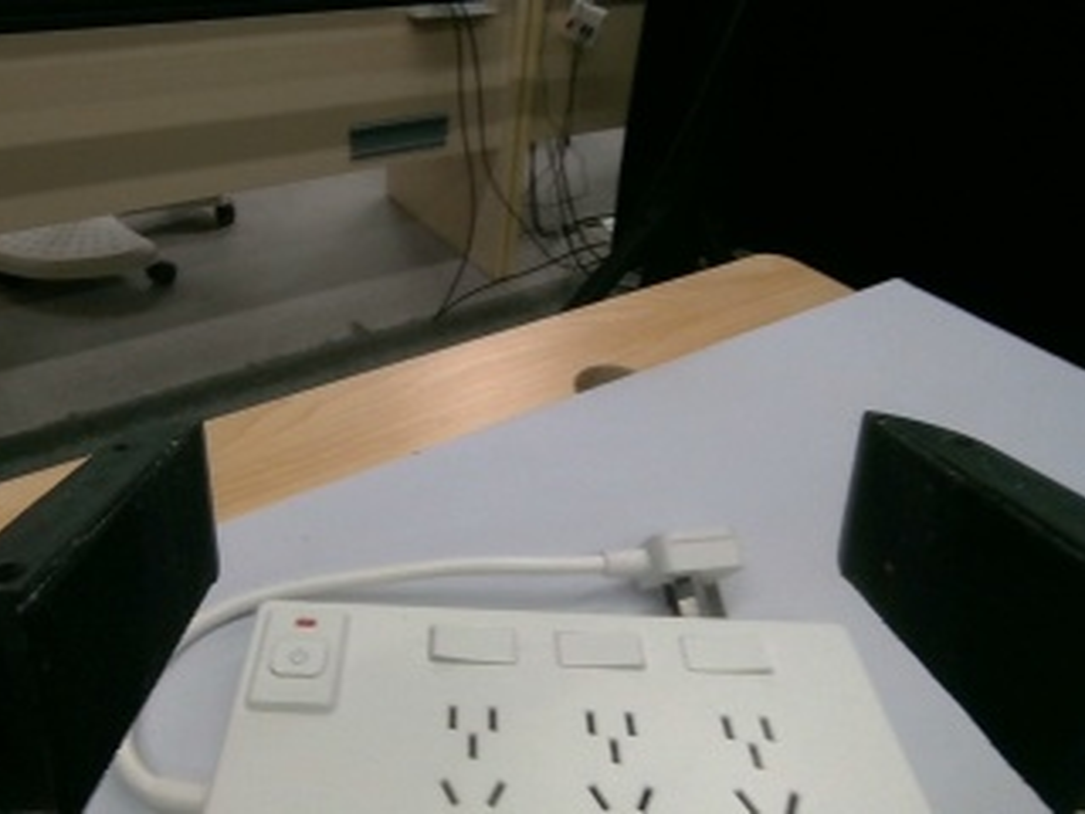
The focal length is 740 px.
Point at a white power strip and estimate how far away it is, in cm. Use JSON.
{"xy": [418, 710], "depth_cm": 23.2}
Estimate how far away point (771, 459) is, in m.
0.37
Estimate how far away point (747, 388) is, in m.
0.42
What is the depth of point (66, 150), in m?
1.18
